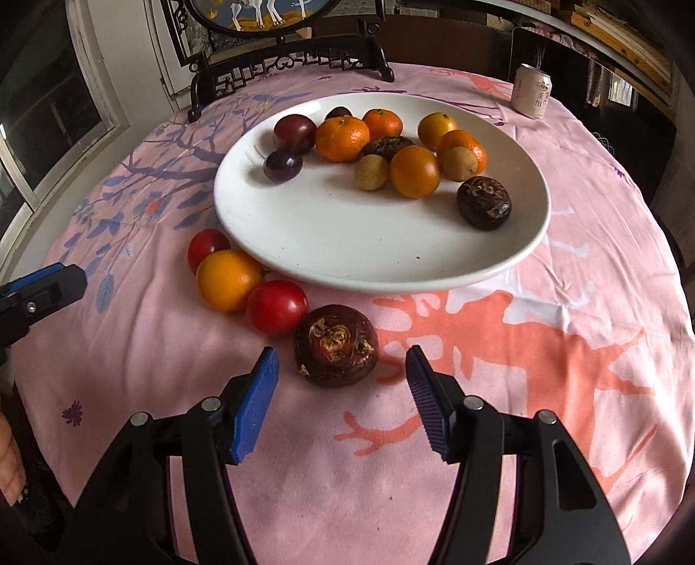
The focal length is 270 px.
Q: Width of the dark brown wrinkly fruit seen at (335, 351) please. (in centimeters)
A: 3.9cm
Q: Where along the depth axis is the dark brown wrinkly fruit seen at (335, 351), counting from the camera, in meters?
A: 0.115m
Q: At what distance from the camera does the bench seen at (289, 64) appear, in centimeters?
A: 38.4cm
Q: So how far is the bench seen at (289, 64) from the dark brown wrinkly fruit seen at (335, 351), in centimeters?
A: 54.2cm
